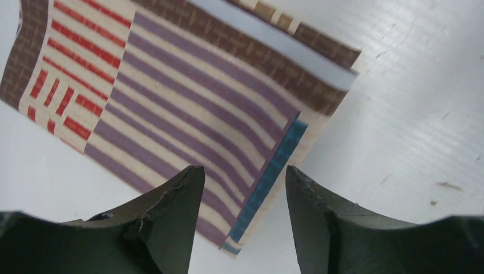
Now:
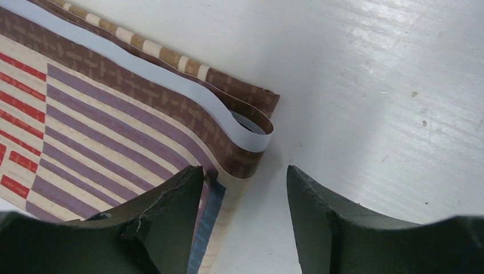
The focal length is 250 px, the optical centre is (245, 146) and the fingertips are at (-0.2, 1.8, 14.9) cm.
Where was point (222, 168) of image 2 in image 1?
[307, 107]
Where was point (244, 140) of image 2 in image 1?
[335, 81]
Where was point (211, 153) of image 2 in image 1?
[292, 96]
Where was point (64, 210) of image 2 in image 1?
[123, 153]
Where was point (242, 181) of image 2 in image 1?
[323, 121]
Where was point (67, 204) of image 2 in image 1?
[127, 148]
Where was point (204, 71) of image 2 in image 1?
[295, 24]
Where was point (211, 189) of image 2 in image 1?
[289, 129]
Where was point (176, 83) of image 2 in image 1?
[266, 34]
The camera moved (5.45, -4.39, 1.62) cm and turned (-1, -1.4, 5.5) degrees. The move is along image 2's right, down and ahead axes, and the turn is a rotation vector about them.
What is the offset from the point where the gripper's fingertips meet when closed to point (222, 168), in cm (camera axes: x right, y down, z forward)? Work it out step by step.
Same point in image 1: (307, 107)
Lens distortion: small
Without the rotation = (307, 107) rotated by (1, 1.4, -5.5) degrees = (309, 96)
Disparity in x = 309 - 222 = 87 px
Pixels from centre = 309 - 245 = 64 px
Depth = (focal length * move right - pixels from centre * move ahead) / disparity = (250 * 5.45 - 64 * 1.62) / 87 = (1362.5 - 103.68) / 87 = 1258.82 / 87 = 14.5 cm
Right of the camera = (x - centre x) * depth / focal length = (222 - 245) * 14.5 / 250 = -1.3 cm
Down from the camera = (y - centre y) * depth / focal length = (168 - 146) * 14.5 / 250 = 1.3 cm
Offset = (right, down, depth) - fingertips = (-1.3, 1.3, 14.5) - (-0.2, 1.8, 14.9) = (-1.1, -0.5, -0.4) cm
Is that point where the fingertips would close? yes
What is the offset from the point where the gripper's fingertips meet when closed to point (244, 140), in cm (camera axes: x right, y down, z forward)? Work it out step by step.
Same point in image 1: (335, 81)
Lens distortion: small
Without the rotation = (335, 81) rotated by (1, 1.4, -5.5) degrees = (335, 67)
Disparity in x = 335 - 244 = 91 px
Pixels from centre = 335 - 245 = 90 px
Depth = (focal length * move right - pixels from centre * move ahead) / disparity = (250 * 5.45 - 90 * 1.62) / 91 = (1362.5 - 145.8) / 91 = 1216.7 / 91 = 13.4 cm
Right of the camera = (x - centre x) * depth / focal length = (244 - 245) * 13.4 / 250 = -0.1 cm
Down from the camera = (y - centre y) * depth / focal length = (140 - 146) * 13.4 / 250 = -0.3 cm
Offset = (right, down, depth) - fingertips = (-0.1, -0.3, 13.4) - (-0.2, 1.8, 14.9) = (0.1, -2.1, -1.5) cm
Is that point where the fingertips would close? no
